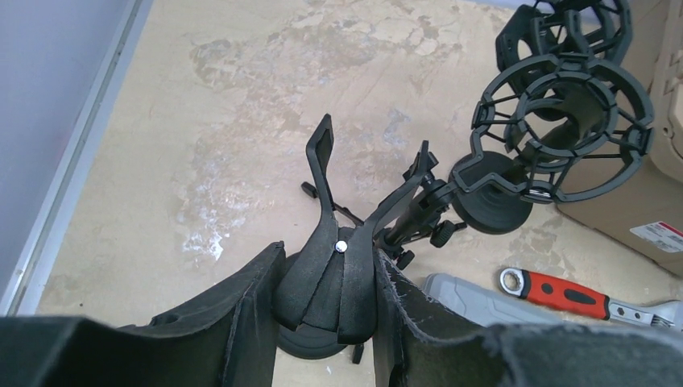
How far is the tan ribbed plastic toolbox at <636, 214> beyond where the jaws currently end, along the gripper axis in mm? 152 mm
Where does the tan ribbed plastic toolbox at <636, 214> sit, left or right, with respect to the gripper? right
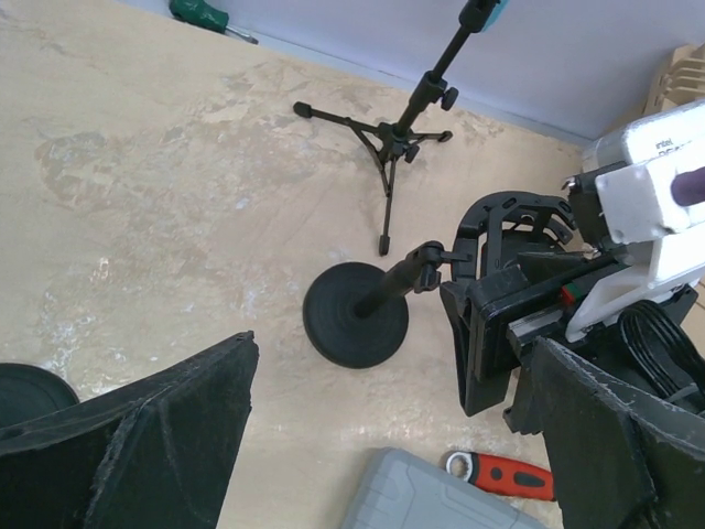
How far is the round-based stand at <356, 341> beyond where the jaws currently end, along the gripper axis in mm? 180 mm
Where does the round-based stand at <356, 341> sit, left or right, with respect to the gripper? left
